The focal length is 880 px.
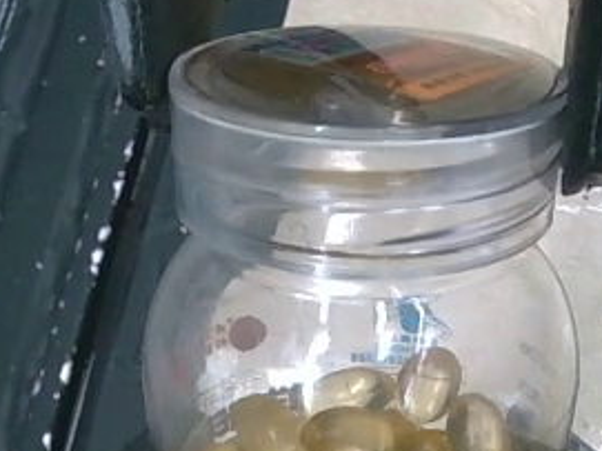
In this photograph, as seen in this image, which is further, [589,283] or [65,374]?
[65,374]

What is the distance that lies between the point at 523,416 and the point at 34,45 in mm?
280

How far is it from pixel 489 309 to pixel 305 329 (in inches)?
0.79

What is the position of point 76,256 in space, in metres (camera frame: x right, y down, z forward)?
(-0.078, 0.011, 0.311)

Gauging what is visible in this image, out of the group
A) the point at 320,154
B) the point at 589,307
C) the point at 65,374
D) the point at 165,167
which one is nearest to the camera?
the point at 320,154

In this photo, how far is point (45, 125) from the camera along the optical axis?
12.81 inches

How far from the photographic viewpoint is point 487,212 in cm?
8.8

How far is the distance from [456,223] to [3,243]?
0.258 m

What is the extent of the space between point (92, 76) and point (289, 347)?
25.5 centimetres

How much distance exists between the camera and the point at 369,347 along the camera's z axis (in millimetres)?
91

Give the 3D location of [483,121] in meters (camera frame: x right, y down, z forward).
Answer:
(0.018, -0.010, 0.085)

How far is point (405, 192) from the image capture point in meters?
0.084

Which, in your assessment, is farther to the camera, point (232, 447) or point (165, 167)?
point (165, 167)

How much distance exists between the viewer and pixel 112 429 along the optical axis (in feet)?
0.985

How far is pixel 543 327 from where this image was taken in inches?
3.94

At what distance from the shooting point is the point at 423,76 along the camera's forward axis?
8.9 cm

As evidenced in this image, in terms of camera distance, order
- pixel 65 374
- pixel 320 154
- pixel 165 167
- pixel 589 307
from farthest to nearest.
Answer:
pixel 165 167 > pixel 65 374 > pixel 589 307 > pixel 320 154

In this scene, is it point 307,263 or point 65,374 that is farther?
point 65,374

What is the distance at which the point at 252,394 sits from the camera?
9.5 cm

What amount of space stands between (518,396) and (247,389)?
0.030 m

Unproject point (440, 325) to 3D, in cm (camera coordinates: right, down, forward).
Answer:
(1.5, 1.1, 9.2)

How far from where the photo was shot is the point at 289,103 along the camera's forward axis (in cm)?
8.6
